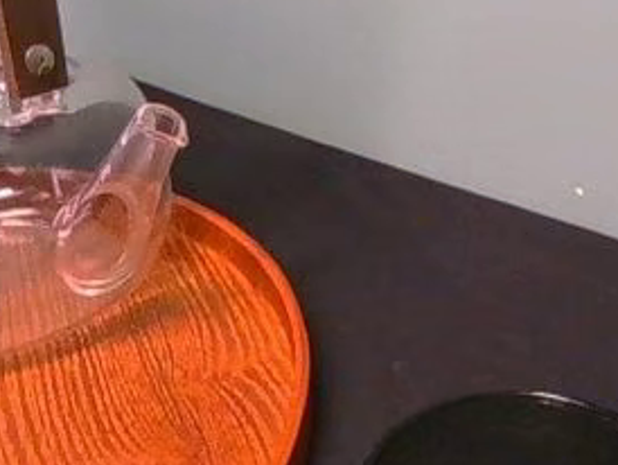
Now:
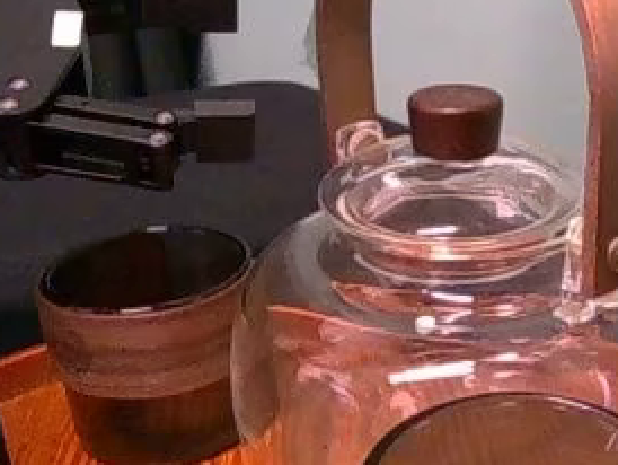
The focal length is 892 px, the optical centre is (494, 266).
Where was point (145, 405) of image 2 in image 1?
out of view
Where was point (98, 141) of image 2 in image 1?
out of view
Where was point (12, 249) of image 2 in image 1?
out of view
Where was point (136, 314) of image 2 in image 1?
out of view
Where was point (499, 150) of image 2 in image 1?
out of view
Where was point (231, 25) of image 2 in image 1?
out of view
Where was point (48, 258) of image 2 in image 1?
out of view
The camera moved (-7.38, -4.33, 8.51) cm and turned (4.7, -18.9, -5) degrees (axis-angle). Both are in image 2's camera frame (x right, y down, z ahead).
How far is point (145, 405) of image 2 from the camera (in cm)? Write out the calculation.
In image 1: out of view, so can't triangulate
Depth ≈ 28.3 cm
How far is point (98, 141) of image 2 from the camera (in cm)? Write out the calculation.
In image 1: out of view, so can't triangulate
Depth ≈ 26.8 cm
